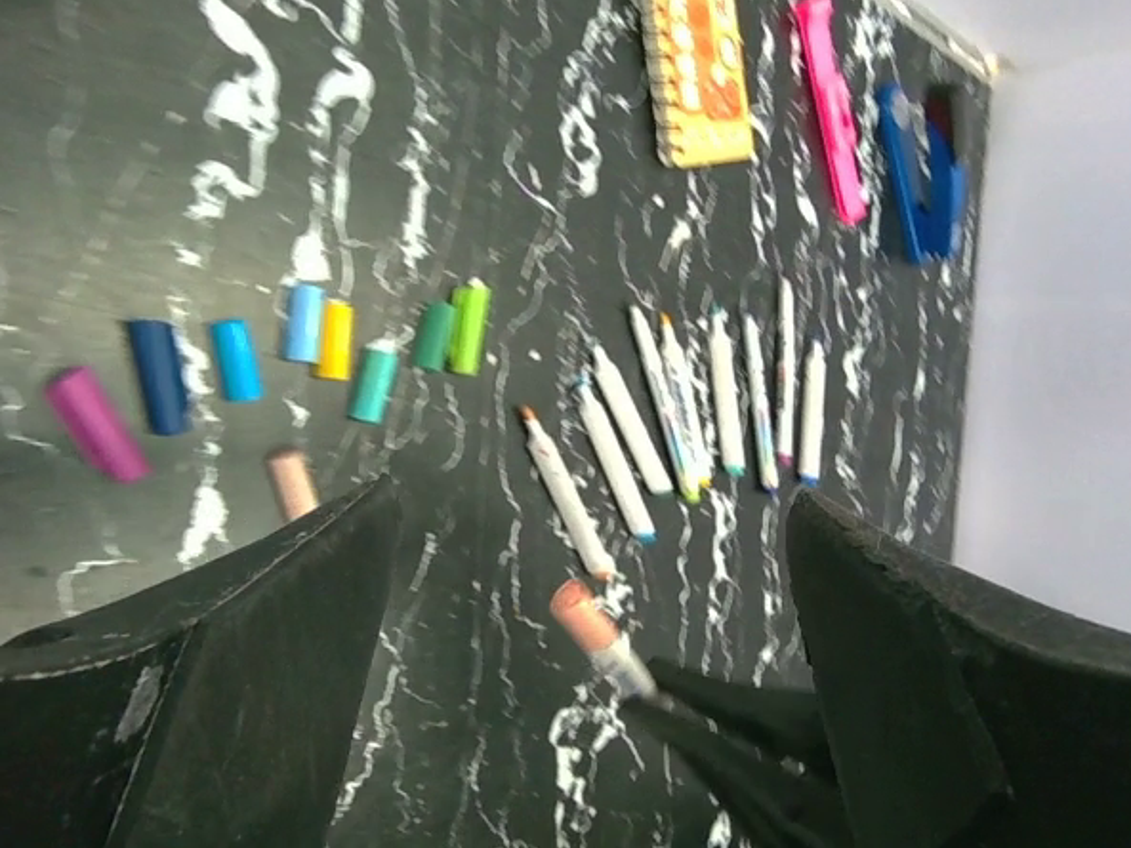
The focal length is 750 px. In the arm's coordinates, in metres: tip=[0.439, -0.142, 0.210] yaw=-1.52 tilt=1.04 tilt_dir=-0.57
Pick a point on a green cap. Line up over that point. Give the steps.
Green cap: at (433, 330)
Where the gripper would land: (243, 414)
Gap right in the picture: about 0.079 m
Gap up in the picture: about 0.033 m
Picture right, in the arm's axes = (cos(yaw), sin(yaw)) = (cos(-1.52), sin(-1.52)) = (0.051, -0.999)
Picture up, in the arm's axes = (-sin(yaw), cos(yaw)) = (0.999, 0.051)
Move = gap right * picture right + gap up * picture up = 0.079 * (0.051, -0.999) + 0.033 * (0.999, 0.051) = (0.037, -0.077) m
New position = tip + move = (0.439, -0.142) + (0.037, -0.077) = (0.476, -0.219) m
Length of the move = sqrt(0.037^2 + (-0.077)^2) = 0.085 m
Lined up already (within 0.02 m)? 0.085 >= 0.02, so no
